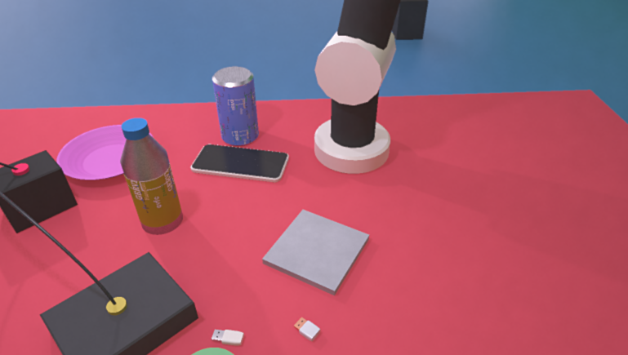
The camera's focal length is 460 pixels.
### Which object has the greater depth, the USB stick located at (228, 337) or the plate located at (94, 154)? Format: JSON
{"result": "plate"}

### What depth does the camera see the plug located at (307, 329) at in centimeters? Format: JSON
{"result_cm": 52.0}

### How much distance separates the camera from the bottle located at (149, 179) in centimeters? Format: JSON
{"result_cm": 58.1}

